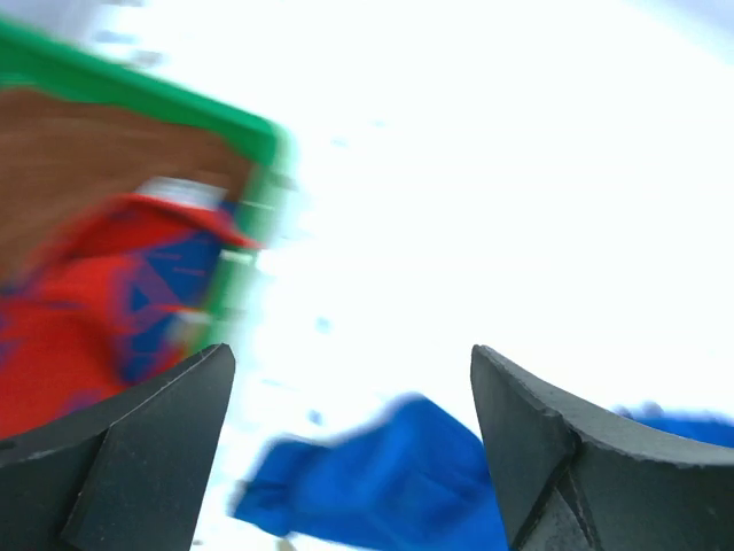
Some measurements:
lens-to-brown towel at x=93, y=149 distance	31 centimetres
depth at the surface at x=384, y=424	37 centimetres
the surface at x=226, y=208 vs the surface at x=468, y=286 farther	the surface at x=468, y=286
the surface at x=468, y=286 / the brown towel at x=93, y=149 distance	31 centimetres
